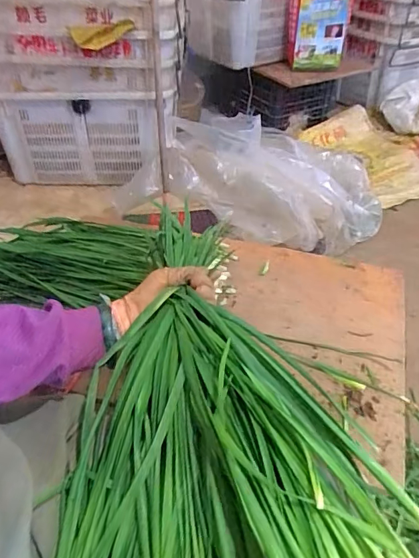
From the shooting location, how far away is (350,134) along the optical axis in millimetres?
1826

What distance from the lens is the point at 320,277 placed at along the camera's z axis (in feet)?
2.50

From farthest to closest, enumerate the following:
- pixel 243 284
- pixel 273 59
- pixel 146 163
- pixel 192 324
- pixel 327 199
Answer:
pixel 273 59 > pixel 146 163 > pixel 327 199 > pixel 243 284 > pixel 192 324

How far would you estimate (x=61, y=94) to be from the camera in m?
1.34

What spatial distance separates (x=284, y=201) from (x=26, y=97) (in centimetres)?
84.8

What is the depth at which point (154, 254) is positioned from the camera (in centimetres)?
52.1

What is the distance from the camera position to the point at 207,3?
5.287 feet

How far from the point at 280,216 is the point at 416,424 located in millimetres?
615

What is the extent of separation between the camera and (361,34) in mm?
1923

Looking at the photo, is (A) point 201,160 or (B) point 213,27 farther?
(B) point 213,27

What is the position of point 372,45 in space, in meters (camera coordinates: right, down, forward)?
(0.689, -0.989, 1.906)

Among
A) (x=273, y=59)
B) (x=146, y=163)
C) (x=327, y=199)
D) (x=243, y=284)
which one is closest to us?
(x=243, y=284)

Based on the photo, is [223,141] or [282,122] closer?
[223,141]

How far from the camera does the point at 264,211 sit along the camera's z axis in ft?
4.12

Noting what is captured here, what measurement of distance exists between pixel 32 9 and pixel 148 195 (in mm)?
579

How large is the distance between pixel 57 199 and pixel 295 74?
1.03 meters

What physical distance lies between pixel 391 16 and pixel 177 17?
1.08m

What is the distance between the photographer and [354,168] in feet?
4.61

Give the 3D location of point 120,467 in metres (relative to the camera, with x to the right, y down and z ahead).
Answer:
(-0.073, 0.154, 0.359)

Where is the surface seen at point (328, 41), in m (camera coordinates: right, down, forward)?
(0.448, -0.894, 1.688)

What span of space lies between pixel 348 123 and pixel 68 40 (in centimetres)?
112.9

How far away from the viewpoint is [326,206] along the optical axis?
48.19 inches

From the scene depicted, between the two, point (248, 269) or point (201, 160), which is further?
point (201, 160)
